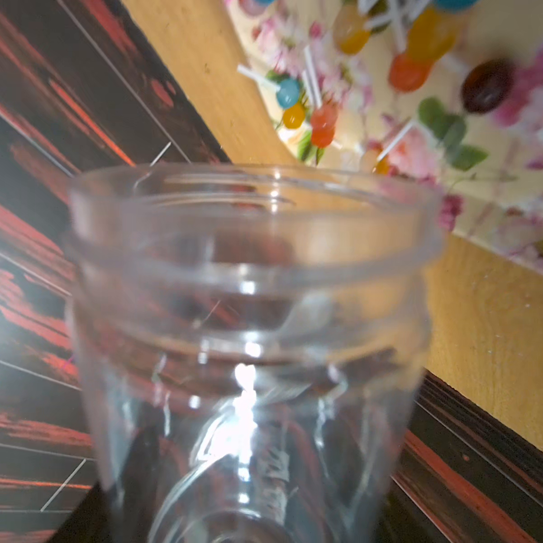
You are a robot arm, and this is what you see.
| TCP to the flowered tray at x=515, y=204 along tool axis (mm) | 59 |
